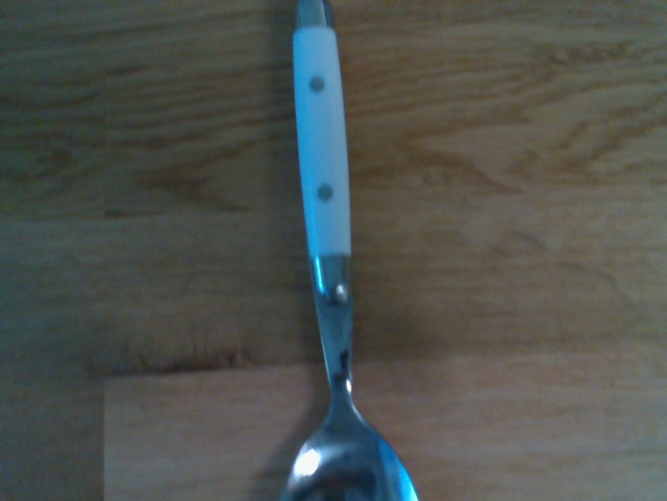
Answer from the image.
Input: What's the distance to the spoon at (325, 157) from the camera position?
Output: 20.0 cm
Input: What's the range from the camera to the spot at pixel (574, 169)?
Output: 21.2 cm
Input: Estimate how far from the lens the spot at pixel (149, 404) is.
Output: 20.3 cm
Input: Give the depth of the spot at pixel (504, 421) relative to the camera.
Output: 20.0 cm
